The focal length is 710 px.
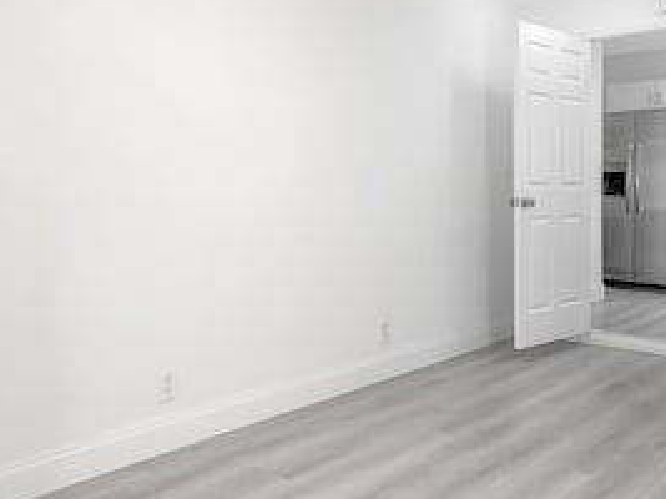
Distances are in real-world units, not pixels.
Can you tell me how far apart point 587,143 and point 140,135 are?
13.0 feet

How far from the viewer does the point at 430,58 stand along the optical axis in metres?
4.73

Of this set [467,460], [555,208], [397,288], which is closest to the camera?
[467,460]

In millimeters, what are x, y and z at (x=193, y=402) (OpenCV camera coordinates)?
(-646, 681, 3220)

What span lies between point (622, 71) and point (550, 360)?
4643mm

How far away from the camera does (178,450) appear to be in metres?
3.11

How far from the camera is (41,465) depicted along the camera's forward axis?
2.59 m

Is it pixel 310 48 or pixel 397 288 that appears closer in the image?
pixel 310 48

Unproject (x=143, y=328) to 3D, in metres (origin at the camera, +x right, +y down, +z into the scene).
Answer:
(-0.81, 0.33, 2.96)

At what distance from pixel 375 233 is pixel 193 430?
1.67m

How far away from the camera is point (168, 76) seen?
2960mm

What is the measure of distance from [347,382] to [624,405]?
1401mm

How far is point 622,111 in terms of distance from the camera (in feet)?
27.4

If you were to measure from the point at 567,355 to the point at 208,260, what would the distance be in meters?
2.93

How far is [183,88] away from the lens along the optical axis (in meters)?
3.04

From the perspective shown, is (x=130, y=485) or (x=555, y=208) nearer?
(x=130, y=485)

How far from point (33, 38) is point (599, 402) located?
338 cm

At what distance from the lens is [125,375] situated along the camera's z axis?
290 centimetres

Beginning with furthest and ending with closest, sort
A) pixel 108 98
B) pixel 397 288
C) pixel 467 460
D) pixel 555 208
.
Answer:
pixel 555 208, pixel 397 288, pixel 467 460, pixel 108 98

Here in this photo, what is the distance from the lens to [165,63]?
2943 millimetres

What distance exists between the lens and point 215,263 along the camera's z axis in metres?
3.27

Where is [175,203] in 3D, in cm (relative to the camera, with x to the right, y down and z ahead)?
(-70, -20, 305)
